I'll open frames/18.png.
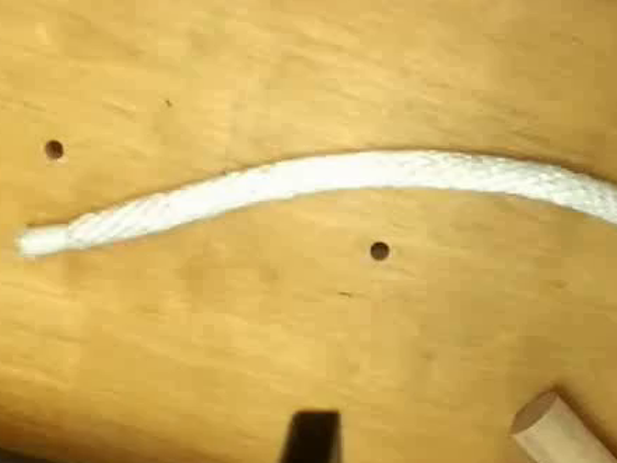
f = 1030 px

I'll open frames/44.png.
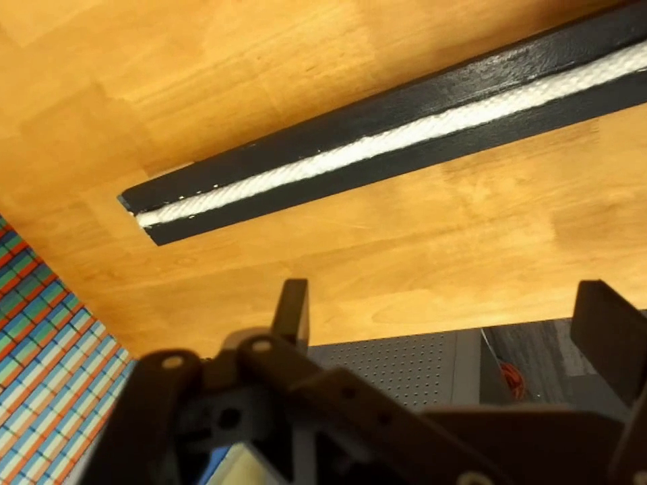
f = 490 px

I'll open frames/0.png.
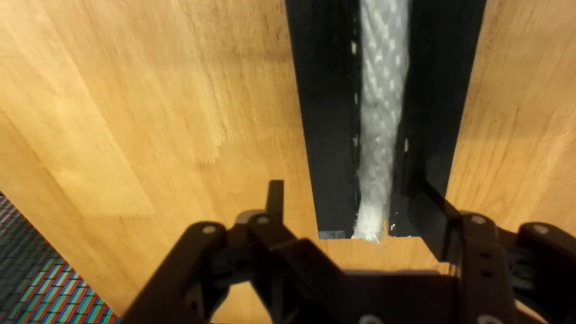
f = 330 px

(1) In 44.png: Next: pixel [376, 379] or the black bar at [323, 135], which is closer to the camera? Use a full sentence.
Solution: Measured from the camera, the closer of pixel [376, 379] and the black bar at [323, 135] is the black bar at [323, 135].
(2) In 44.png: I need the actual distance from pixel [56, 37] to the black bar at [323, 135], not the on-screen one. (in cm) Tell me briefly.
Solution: Straight-line distance, pixel [56, 37] to the black bar at [323, 135]: 28.6 centimeters.
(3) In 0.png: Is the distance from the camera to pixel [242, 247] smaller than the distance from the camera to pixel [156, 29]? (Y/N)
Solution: Y.
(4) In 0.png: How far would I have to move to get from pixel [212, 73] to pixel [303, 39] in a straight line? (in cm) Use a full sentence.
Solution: distance from pixel [212, 73] to pixel [303, 39] is roughly 9.4 centimeters
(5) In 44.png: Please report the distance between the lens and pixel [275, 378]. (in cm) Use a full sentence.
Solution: From where the picture was taken, pixel [275, 378] is about 10.3 centimeters away.
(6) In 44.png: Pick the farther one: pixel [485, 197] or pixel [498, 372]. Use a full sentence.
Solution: As for pixel [485, 197] and pixel [498, 372], the farther away is pixel [498, 372].
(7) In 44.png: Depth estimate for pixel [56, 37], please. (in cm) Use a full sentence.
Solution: From where the picture was taken, pixel [56, 37] is about 48.8 centimeters away.
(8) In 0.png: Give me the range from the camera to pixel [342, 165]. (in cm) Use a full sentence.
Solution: Pixel [342, 165] is at a depth of 16.0 centimeters.
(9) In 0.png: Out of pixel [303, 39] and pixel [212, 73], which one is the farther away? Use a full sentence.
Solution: From the camera's viewpoint, the farther of pixel [303, 39] and pixel [212, 73] is pixel [212, 73].
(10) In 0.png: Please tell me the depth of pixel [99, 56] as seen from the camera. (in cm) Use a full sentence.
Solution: The camera depth at pixel [99, 56] is 20.4 centimeters.
